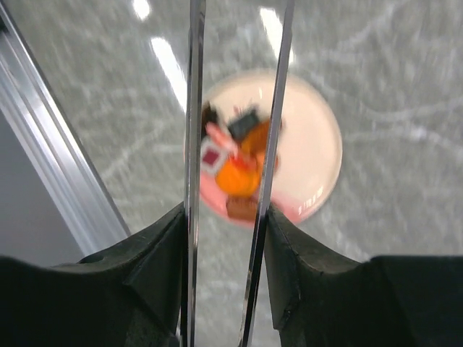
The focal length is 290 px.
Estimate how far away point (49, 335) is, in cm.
4.4
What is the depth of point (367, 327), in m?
0.035
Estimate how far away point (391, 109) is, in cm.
35.5
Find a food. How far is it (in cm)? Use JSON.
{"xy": [241, 209], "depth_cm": 39.0}
